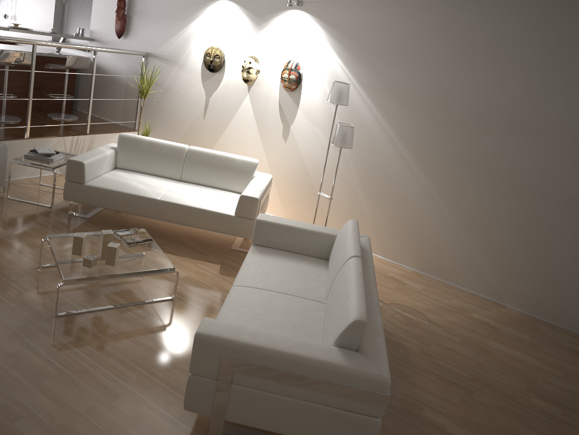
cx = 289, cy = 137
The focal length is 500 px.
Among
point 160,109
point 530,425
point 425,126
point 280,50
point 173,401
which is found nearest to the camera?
point 173,401

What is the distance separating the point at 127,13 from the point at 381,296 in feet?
15.9

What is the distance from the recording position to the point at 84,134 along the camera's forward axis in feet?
19.5

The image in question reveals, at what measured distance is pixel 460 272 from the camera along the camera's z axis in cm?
460

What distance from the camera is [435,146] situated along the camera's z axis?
4643 mm

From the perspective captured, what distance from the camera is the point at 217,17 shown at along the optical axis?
19.2 ft

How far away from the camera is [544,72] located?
13.6 feet

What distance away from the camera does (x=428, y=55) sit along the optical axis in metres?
4.62

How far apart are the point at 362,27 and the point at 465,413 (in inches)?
134

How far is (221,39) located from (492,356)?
4.20m

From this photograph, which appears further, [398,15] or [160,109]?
[160,109]

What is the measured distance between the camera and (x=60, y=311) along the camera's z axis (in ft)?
10.4

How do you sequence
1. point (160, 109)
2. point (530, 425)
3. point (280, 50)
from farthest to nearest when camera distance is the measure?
point (160, 109) > point (280, 50) > point (530, 425)

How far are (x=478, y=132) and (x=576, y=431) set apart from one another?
2.34 m

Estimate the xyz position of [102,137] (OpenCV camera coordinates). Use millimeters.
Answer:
(-2333, -10, 6163)

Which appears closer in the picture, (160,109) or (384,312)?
(384,312)

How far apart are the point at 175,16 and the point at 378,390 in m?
5.13

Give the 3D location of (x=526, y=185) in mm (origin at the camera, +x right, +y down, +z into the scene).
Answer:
(2039, 407, 4266)

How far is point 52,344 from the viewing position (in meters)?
2.84

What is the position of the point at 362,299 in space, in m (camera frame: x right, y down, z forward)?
(0.36, 0.80, 2.47)

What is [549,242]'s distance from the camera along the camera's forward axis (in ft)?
13.8

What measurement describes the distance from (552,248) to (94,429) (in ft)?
12.1

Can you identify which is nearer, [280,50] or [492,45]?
[492,45]
